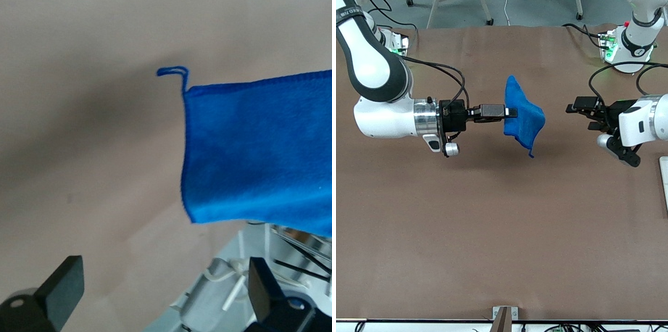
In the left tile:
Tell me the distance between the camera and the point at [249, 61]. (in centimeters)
approx. 75.9 cm
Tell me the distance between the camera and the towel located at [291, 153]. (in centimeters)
approx. 27.2 cm
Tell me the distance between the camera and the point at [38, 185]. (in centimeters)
approx. 47.8 cm
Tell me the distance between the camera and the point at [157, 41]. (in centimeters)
approx. 54.6 cm
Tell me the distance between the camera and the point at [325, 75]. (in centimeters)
approx. 26.3 cm
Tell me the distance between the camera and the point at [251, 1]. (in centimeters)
approx. 69.2 cm
